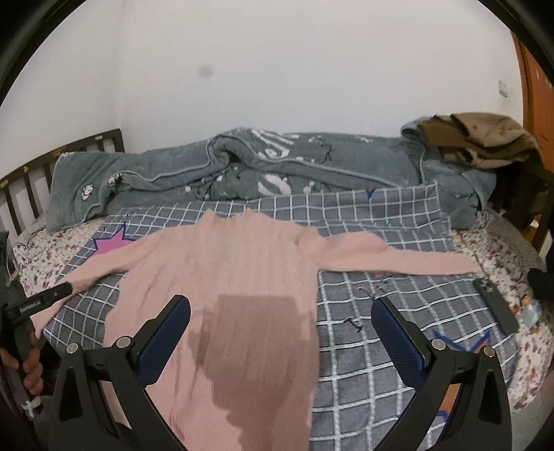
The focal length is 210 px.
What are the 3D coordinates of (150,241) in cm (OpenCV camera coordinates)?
(-30.4, 1.2, 43.2)

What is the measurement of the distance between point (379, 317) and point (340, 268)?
0.862 feet

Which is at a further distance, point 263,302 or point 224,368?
point 263,302

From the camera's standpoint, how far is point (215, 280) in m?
0.332

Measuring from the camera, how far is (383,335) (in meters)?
0.089

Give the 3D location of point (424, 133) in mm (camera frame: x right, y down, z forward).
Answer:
(409, -295, 456)

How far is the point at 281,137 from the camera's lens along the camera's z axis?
689 millimetres

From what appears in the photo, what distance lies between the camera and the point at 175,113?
861mm

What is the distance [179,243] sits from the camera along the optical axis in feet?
1.399

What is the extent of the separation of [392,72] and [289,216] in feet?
2.732

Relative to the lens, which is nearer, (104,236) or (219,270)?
(219,270)

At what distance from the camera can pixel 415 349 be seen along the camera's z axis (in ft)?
0.200

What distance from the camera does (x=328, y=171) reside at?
1.848 ft

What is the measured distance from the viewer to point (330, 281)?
0.334 metres

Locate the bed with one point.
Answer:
[499,278]

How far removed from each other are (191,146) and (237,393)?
74.2 centimetres

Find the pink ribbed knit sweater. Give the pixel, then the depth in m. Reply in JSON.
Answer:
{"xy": [222, 278], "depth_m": 0.337}

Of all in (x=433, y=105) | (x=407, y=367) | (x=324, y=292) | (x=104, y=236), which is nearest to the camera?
(x=407, y=367)

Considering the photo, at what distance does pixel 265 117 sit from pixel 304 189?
49.6cm
